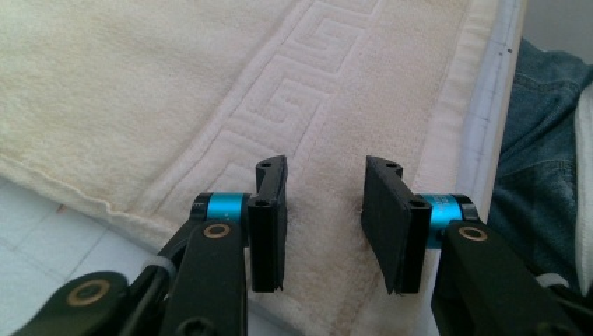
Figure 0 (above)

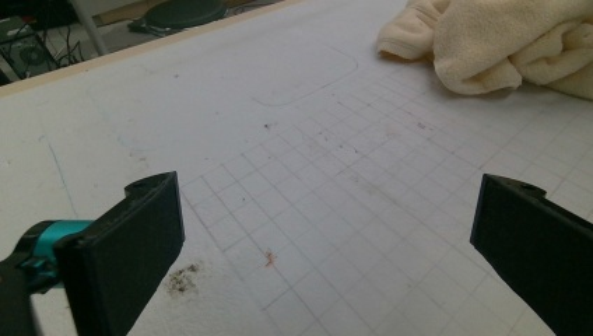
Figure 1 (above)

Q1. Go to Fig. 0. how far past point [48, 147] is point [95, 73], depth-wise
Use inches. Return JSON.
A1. {"result_in": 0.8}

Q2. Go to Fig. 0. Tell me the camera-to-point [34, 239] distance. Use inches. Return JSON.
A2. {"result_in": 4.3}

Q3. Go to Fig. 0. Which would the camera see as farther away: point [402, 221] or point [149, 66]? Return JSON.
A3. {"result": "point [149, 66]"}

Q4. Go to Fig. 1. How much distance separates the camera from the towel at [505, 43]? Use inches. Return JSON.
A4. {"result_in": 11.3}

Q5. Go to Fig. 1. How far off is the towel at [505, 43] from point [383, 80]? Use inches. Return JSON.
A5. {"result_in": 4.6}

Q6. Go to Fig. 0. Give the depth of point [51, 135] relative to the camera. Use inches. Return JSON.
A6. {"result_in": 5.1}

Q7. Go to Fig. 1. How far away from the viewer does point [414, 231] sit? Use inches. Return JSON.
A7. {"result_in": 8.2}

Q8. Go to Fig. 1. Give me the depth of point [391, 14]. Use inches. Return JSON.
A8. {"result_in": 19.2}

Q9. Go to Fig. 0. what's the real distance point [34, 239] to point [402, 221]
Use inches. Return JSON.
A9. {"result_in": 4.9}

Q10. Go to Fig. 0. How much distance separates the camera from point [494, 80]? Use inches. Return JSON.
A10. {"result_in": 6.2}

